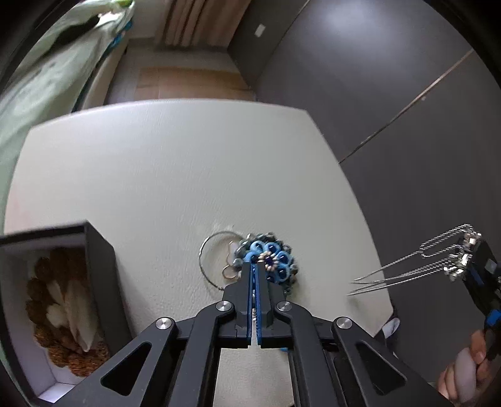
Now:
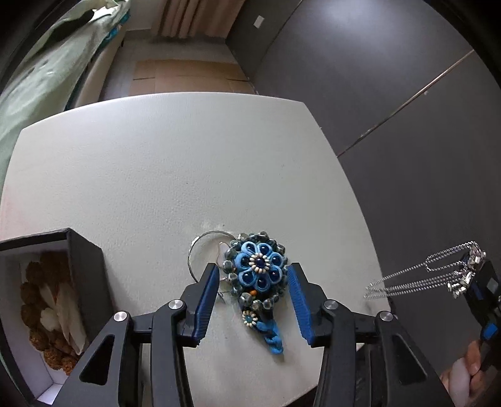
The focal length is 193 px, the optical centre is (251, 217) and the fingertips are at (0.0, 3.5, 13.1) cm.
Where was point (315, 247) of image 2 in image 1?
[320, 247]
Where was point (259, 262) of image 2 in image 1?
[268, 260]
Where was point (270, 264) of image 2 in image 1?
[278, 262]
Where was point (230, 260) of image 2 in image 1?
[240, 258]
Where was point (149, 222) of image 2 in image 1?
[160, 222]
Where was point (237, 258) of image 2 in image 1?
[246, 257]
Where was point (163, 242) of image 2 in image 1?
[174, 241]
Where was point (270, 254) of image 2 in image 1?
[278, 253]
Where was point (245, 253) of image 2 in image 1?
[254, 252]
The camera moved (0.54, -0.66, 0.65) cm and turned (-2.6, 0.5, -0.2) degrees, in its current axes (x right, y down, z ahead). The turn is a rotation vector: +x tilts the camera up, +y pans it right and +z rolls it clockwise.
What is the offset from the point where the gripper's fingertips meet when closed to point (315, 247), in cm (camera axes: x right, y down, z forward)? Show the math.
Same point in image 1: (320, 247)
Lens distortion: small
With the camera's turn undone = (320, 247) rotated by (2.6, -0.5, 0.2) degrees = (318, 238)
Disparity in y = 238 - 247 = -9 px, too small to triangulate
Depth ≈ 18.9 cm
Right of the camera ≈ 6.6 cm
Down from the camera ≈ 3.1 cm
Offset = (right, down, depth) - fingertips = (6.6, 3.1, 18.9) - (0.0, 3.5, 13.1) = (6.6, -0.4, 5.8) cm
Would the fingertips close on that exact spot? no
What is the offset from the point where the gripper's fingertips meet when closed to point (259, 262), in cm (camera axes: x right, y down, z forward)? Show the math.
Same point in image 1: (268, 260)
Lens distortion: small
With the camera's turn undone = (268, 260) rotated by (2.6, -0.5, 0.2) degrees = (266, 251)
Disparity in y = 251 - 262 = -11 px
Pixels from centre = 251 - 217 = 34 px
Depth = (focal length · move down - pixels from centre · move ahead) / disparity = (193 · (-0.66) - 34 · 0.65) / (-11) = (-127.38 - 22.1) / (-11) = -149.48 / (-11) = 13.6 cm
Right of the camera = (x - centre x) · depth / focal length = (259 - 251) · 13.6 / 193 = 0.6 cm
Down from the camera = (y - centre y) · depth / focal length = (262 - 217) · 13.6 / 193 = 3.2 cm
Offset = (right, down, depth) - fingertips = (0.6, 3.2, 13.6) - (0.0, 3.5, 13.1) = (0.6, -0.3, 0.5) cm
Would the fingertips close on that exact spot? yes
